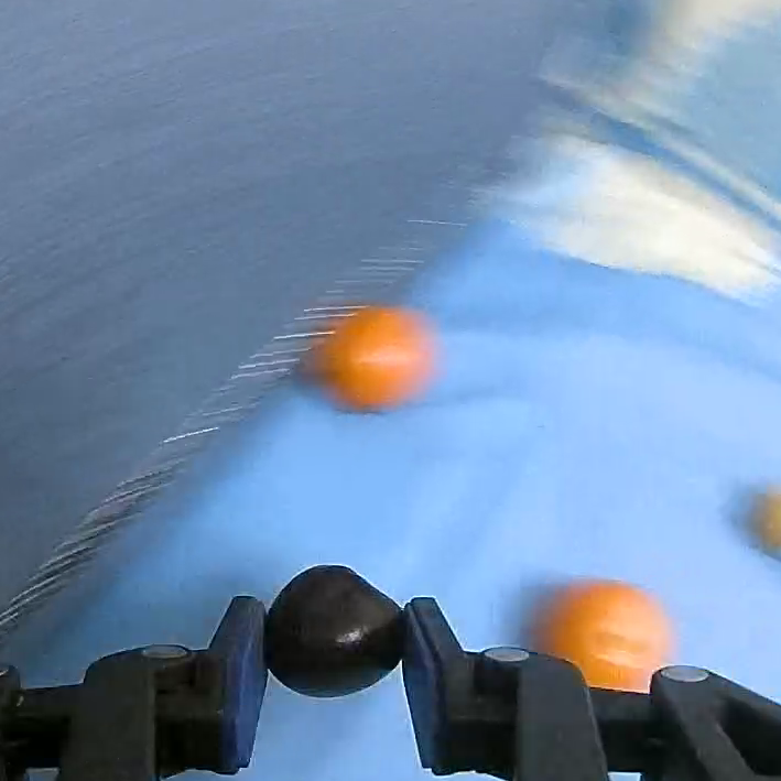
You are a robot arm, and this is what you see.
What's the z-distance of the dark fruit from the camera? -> It's roughly 5.6 in from the lens.
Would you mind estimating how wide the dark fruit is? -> About 1.0 in, judging by the image.
